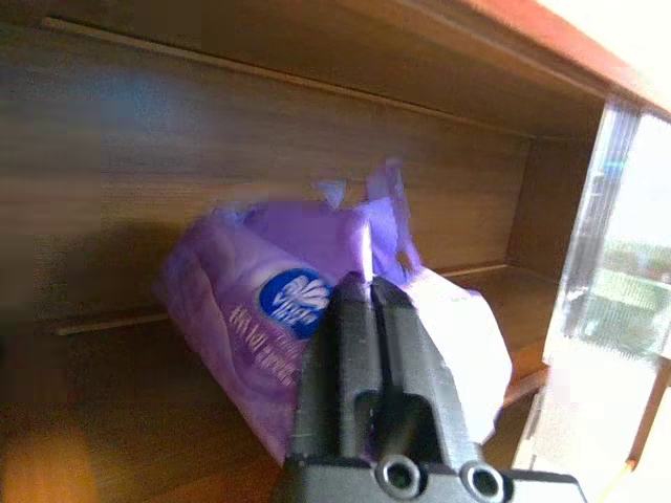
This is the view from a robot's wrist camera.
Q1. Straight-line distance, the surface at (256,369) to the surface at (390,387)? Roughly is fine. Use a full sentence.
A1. In the real scene, the surface at (256,369) and the surface at (390,387) are separated by 55 mm, point to point.

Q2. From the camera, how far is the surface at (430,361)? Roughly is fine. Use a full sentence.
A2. The estimated depth of the surface at (430,361) from the camera is 78 mm.

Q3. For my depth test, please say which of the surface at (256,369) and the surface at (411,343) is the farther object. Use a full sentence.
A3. When the surface at (256,369) and the surface at (411,343) are compared by camera distance, the farther is the surface at (256,369).

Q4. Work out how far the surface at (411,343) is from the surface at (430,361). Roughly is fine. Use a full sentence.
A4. The surface at (411,343) and the surface at (430,361) are 5 mm apart.

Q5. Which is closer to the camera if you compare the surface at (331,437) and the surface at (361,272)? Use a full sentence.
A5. Of the surface at (331,437) and the surface at (361,272), the one in front from the camera's view is the surface at (331,437).

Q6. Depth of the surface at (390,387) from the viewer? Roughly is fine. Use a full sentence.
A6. From the lens, the surface at (390,387) is about 73 mm away.

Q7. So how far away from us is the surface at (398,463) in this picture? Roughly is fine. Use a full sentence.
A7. Along the camera's viewing axis, the surface at (398,463) is 60 mm out.

